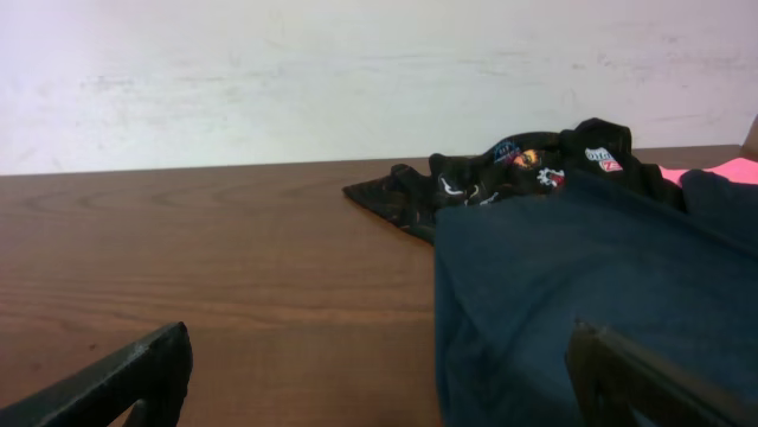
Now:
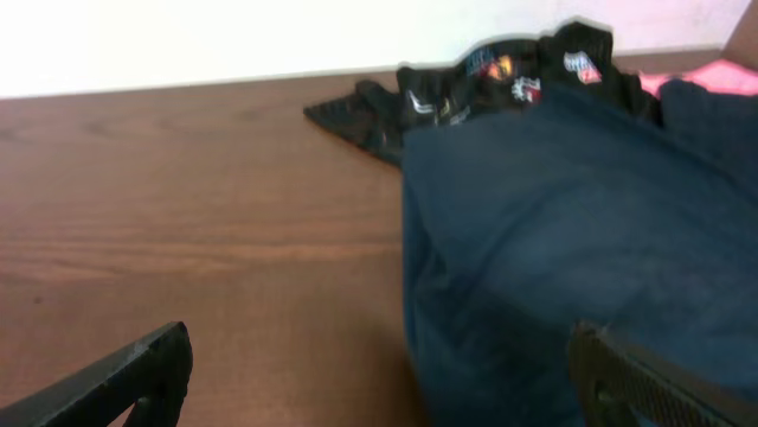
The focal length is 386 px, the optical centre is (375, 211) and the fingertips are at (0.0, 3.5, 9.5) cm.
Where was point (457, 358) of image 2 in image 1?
[490, 421]
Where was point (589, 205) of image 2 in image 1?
[617, 281]
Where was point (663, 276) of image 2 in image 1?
[701, 353]
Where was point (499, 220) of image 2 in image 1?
[528, 290]
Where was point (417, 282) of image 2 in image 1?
[449, 349]
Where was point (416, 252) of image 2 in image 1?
[448, 319]
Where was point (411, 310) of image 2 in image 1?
[444, 375]
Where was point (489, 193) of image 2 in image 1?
[518, 266]
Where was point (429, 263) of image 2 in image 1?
[461, 331]
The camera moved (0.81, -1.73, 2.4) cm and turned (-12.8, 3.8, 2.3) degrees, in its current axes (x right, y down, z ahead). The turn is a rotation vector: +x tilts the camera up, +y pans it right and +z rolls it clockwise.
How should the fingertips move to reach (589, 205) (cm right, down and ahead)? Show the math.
Same point in image 1: (617, 281)
Lens distortion: small
Corrected for the turn = (617, 281) rotated by (12.8, -3.8, -2.3) degrees = (581, 184)
Shift in y = 184 - 205 = -21 px
Pixels from centre = 184 - 211 = -27 px
Depth = (focal length × move down - pixels from centre × move ahead) / shift = (386 × (-1.73) - (-27) × 2.4) / (-21) = (-667.78 - (-64.8)) / (-21) = -602.98 / (-21) = 28.7 cm
Right of the camera = (x - centre x) × depth / focal length = (589 - 375) × 28.7 / 386 = 15.9 cm
Down from the camera = (y - centre y) × depth / focal length = (205 - 211) × 28.7 / 386 = -0.4 cm
From the fingertips = (right, down, depth) - fingertips = (15.9, -0.4, 28.7) - (0.0, 3.5, 9.5) = (15.9, -3.9, 19.2) cm
Between the fingers? no
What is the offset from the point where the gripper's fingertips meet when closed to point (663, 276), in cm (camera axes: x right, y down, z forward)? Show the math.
Same point in image 1: (701, 353)
Lens distortion: small
Corrected for the turn = (701, 353) rotated by (12.8, -3.8, -2.3) degrees = (648, 245)
Shift in y = 245 - 276 = -31 px
Pixels from centre = 245 - 211 = 34 px
Depth = (focal length × move down - pixels from centre × move ahead) / shift = (386 × (-1.73) - 34 × 2.4) / (-31) = (-667.78 - 81.6) / (-31) = -749.38 / (-31) = 24.2 cm
Right of the camera ≈ 18.3 cm
Down from the camera ≈ 4.1 cm
From the fingertips = (right, down, depth) - fingertips = (18.3, 4.1, 24.2) - (0.0, 3.5, 9.5) = (18.3, 0.6, 14.7) cm
Between the fingers? no
